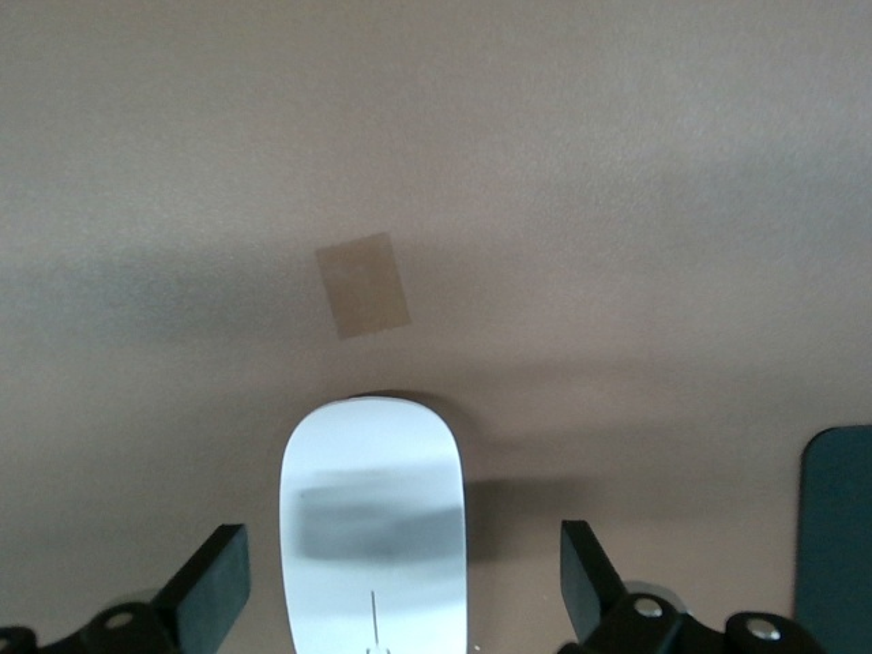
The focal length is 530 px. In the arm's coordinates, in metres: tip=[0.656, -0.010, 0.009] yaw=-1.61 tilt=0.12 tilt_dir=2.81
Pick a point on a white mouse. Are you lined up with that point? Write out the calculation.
White mouse: pixel (375, 518)
Spot straight below the gripper: (407, 532)
Error right in the image ≈ -0.010 m
Error up in the image ≈ 0.005 m
Image right, in the arm's axes = (cos(yaw), sin(yaw)) = (cos(-1.61), sin(-1.61)) = (-0.039, -0.999)
Image up, in the arm's axes = (-sin(yaw), cos(yaw)) = (0.999, -0.039)
Move = error right × image right + error up × image up = -0.010 × (-0.039, -0.999) + 0.005 × (0.999, -0.039) = (0.005, 0.010) m
New position = tip + move = (0.656, -0.010) + (0.005, 0.010) = (0.661, 0.000) m
Distance to move = √(0.005² + 0.010²) = 0.011 m
Lined up (within 0.02 m)? 0.011 < 0.02, so yes
